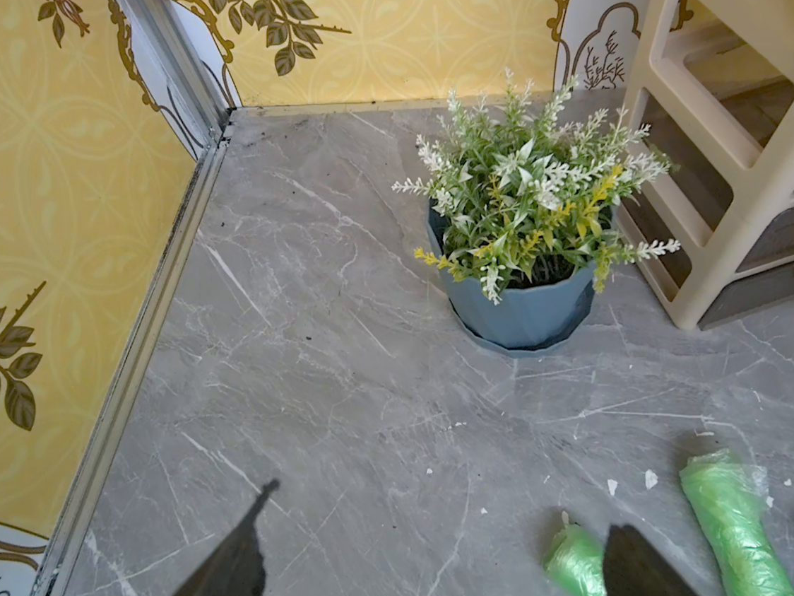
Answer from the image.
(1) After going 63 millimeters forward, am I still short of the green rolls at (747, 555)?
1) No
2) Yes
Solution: 2
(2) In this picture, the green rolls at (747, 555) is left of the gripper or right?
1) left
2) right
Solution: 2
